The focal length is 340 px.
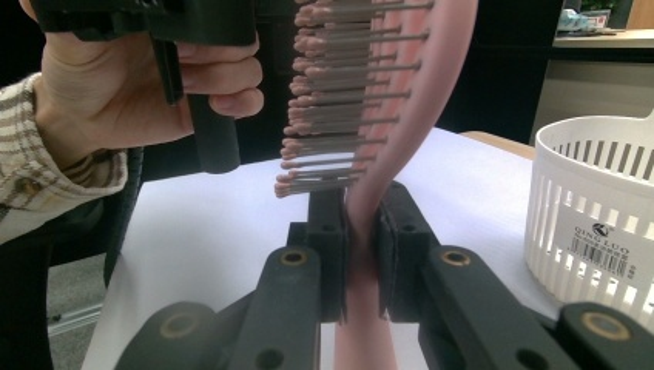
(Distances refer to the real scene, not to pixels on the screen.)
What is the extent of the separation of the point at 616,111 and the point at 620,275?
56.61 inches

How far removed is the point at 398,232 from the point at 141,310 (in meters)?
0.26

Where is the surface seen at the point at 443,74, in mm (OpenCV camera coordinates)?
(22, -21, 63)

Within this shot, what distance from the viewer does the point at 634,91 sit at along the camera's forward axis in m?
1.17

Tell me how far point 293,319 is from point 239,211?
0.36 m

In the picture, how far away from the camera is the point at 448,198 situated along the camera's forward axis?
0.37m

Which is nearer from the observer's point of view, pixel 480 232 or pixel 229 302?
pixel 229 302

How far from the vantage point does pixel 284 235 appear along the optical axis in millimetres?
336

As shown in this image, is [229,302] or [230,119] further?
[229,302]

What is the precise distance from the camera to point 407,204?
0.08 m

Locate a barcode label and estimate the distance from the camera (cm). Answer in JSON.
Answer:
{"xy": [596, 238], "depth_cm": 18.3}

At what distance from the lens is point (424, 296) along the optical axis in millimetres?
71

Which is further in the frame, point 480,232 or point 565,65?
point 565,65

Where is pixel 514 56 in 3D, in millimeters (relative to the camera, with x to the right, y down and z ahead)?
(668, -455, 1184)

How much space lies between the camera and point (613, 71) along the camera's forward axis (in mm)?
1209

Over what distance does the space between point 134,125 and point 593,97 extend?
160.5 centimetres

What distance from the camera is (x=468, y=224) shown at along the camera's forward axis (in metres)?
0.32

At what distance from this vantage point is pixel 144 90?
194 mm
